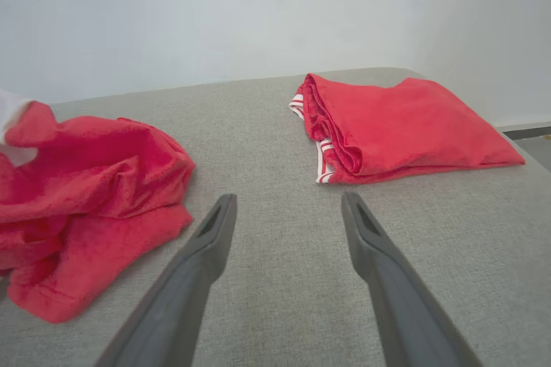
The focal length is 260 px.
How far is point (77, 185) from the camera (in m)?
0.161
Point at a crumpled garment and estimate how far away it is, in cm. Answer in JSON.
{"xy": [72, 195], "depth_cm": 15.4}
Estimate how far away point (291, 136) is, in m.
0.295
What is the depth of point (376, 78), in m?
0.443
